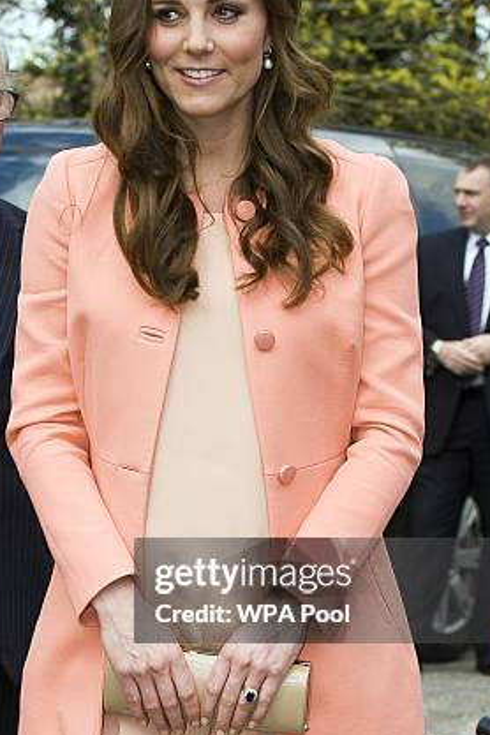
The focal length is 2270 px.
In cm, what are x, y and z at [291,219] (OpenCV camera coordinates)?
(7, -23, 350)

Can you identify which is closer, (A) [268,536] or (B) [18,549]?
(A) [268,536]

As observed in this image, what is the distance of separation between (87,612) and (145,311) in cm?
46

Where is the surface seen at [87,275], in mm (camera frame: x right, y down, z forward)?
(-242, -141, 3489)

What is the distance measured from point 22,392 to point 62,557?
29 centimetres

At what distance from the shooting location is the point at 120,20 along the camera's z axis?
351 cm

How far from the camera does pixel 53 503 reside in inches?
135

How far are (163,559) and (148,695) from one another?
0.69 feet

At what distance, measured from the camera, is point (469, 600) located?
34.6ft

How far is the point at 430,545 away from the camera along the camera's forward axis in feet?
33.0

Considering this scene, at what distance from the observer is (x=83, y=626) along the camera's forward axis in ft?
11.3

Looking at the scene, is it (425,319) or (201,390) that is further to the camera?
(425,319)

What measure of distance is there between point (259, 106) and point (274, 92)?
0.10 ft

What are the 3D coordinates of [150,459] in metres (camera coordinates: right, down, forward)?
(-0.14, 0.14, 3.42)

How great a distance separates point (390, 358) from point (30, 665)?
0.74 meters

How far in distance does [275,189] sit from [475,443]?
6468 mm

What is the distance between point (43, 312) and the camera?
3.53m

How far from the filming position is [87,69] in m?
17.1

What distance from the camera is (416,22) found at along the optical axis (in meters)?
17.4

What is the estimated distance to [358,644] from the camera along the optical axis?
3.48 metres

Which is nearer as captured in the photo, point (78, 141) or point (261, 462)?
point (261, 462)

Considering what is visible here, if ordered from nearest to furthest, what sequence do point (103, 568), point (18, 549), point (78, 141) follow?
point (103, 568)
point (18, 549)
point (78, 141)

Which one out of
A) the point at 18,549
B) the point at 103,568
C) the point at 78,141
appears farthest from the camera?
the point at 78,141
